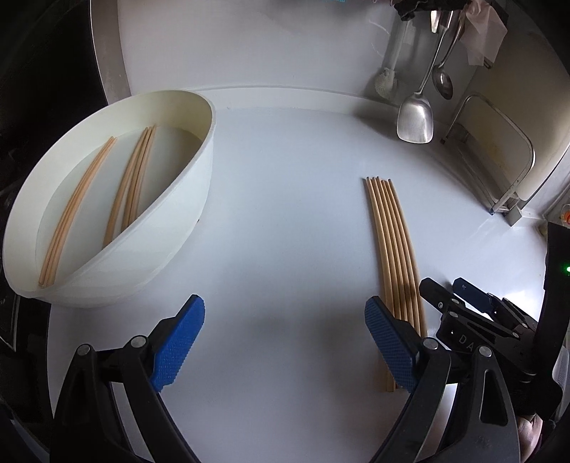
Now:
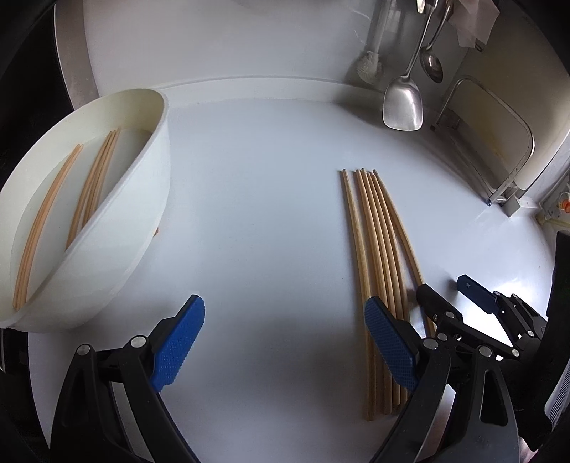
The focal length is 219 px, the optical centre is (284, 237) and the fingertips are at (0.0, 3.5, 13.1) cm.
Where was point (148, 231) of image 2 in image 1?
[190, 225]
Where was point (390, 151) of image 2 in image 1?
[403, 162]
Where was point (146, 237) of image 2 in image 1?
[188, 229]
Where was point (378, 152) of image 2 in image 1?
[392, 163]
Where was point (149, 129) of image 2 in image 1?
[189, 130]
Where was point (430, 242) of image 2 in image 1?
[433, 246]
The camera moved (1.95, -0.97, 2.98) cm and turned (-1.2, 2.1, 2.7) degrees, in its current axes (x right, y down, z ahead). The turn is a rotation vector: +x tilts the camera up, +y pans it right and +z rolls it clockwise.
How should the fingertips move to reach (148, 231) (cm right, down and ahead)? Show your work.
Match in image 1: (190, 225)
Lens distortion: too large to triangulate
Depth by eye ~ 14.0 cm
Right of the camera ~ -10.1 cm
Down from the camera ~ -0.5 cm
From the fingertips = (right, down, depth) - fingertips = (-10.1, -0.5, 14.0) - (0.0, 3.5, 13.1) = (-10.1, -4.0, 0.9) cm
Would the fingertips close on that exact spot? no
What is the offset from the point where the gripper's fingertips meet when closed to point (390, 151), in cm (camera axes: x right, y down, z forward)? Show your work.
Match in image 1: (403, 162)
Lens distortion: too large to triangulate
Depth by eye ~ 27.1 cm
Right of the camera ~ 15.3 cm
Down from the camera ~ -12.4 cm
From the fingertips = (right, down, depth) - fingertips = (15.3, -12.4, 27.1) - (0.0, 3.5, 13.1) = (15.3, -15.9, 14.0) cm
Would the fingertips close on that exact spot? no
